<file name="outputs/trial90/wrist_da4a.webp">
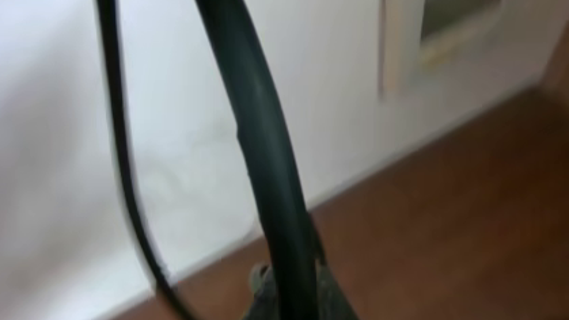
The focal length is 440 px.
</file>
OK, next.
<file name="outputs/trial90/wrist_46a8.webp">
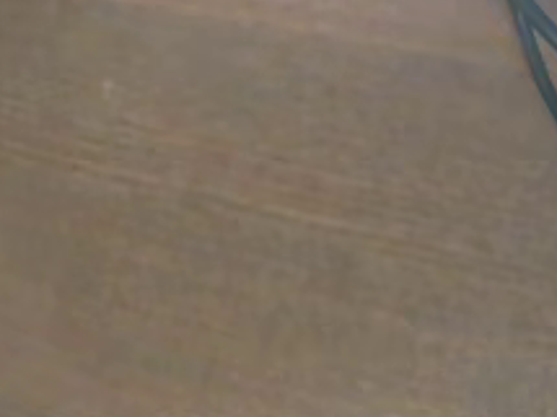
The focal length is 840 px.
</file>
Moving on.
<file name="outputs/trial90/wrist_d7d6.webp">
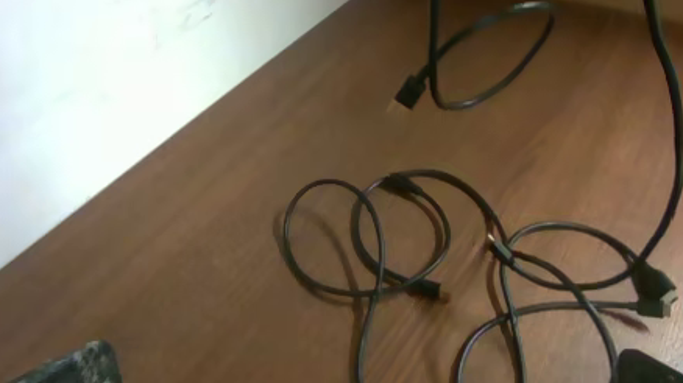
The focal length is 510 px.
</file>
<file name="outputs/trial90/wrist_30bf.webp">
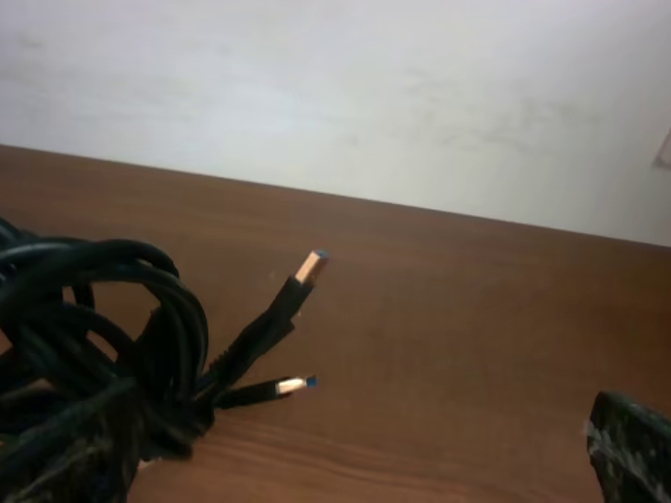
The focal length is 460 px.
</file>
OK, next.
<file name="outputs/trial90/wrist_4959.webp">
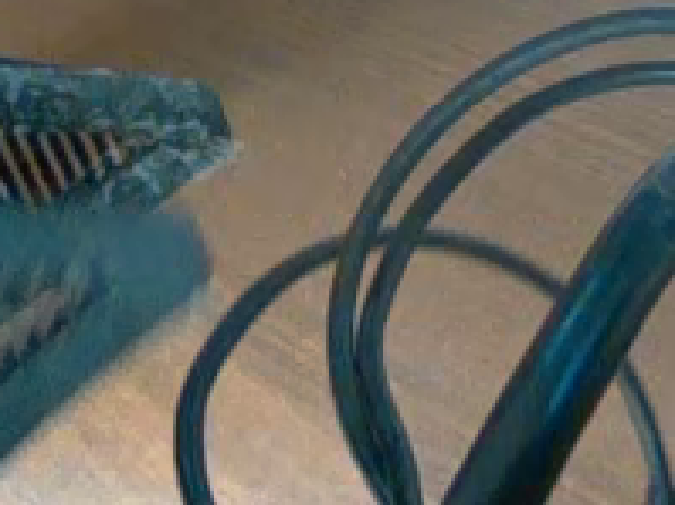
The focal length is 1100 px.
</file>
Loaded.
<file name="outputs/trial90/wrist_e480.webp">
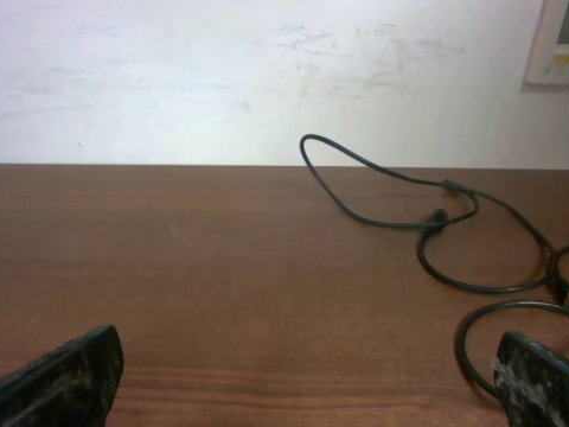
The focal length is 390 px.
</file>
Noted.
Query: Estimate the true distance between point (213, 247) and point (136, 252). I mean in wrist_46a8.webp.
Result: 4.0 centimetres
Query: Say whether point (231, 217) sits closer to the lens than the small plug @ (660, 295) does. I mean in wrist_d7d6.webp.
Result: no
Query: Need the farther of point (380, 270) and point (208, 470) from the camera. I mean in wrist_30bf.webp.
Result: point (380, 270)
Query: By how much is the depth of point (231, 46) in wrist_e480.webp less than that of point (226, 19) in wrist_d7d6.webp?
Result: 13.9 centimetres
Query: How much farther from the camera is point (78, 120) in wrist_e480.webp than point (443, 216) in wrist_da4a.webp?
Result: 14.5 centimetres
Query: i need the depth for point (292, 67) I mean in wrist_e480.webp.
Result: 55.4 centimetres
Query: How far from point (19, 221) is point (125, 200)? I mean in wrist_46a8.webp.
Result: 5.8 centimetres
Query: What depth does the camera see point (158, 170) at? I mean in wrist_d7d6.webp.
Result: 63.2 centimetres
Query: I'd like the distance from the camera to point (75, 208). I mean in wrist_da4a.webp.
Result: 31.9 centimetres
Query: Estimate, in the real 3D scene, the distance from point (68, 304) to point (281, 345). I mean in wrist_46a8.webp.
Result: 10.9 centimetres
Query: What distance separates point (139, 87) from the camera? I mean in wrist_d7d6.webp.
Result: 60.8 centimetres
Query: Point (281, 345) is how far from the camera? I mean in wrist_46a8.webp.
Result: 41.9 centimetres
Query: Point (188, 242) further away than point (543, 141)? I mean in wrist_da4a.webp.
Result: no
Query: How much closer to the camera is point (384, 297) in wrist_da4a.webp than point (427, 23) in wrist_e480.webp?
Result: 8.5 centimetres
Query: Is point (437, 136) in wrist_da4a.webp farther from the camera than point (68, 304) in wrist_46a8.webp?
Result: yes
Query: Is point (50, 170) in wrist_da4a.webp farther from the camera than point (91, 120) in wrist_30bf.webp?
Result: no
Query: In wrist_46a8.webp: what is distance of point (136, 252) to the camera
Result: 42.9 centimetres
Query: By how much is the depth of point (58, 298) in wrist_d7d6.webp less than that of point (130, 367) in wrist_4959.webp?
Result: 13.8 centimetres
